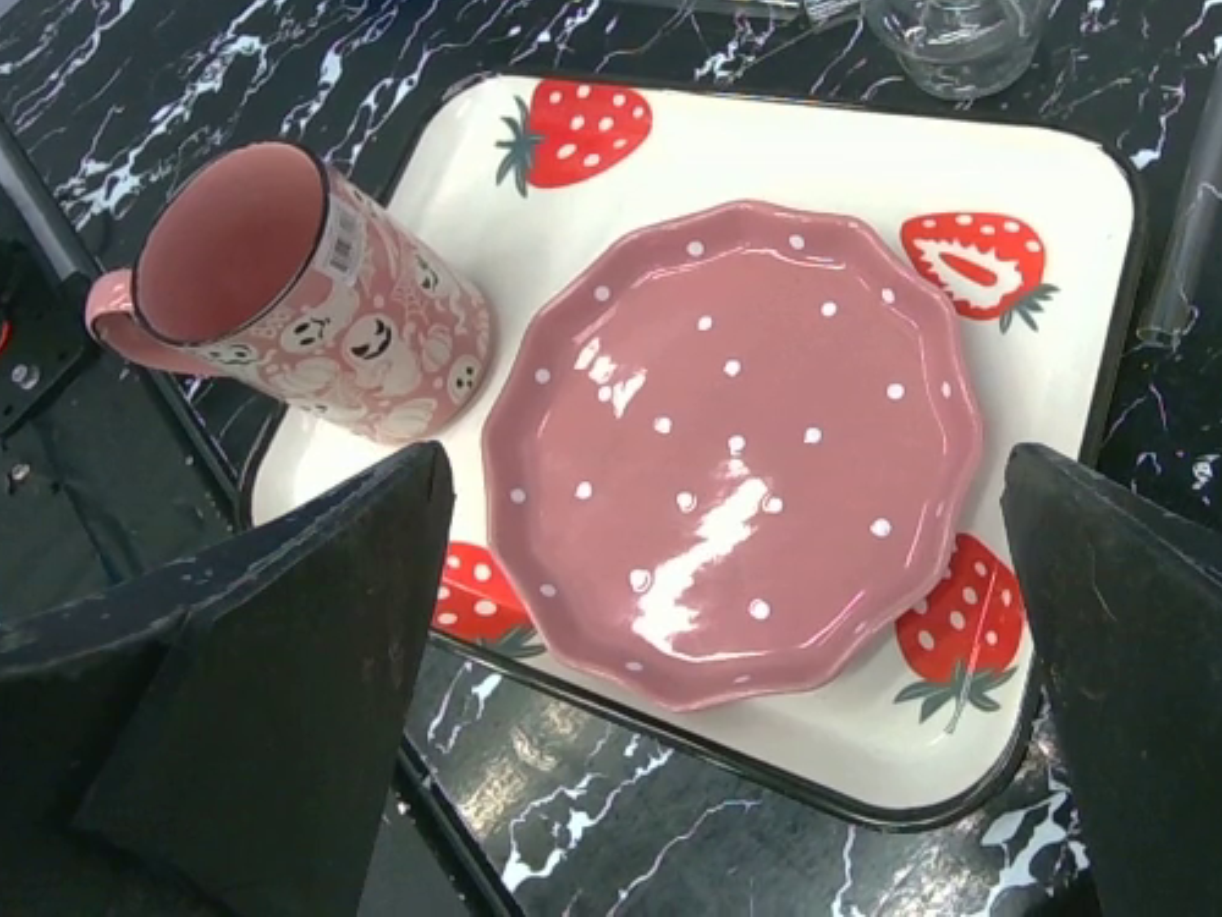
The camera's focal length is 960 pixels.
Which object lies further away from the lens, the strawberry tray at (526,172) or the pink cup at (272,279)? The strawberry tray.
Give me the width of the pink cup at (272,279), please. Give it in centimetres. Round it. 8 cm.
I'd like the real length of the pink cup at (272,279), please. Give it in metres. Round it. 0.13 m.
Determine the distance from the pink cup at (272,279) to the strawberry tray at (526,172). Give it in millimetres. 164 mm.
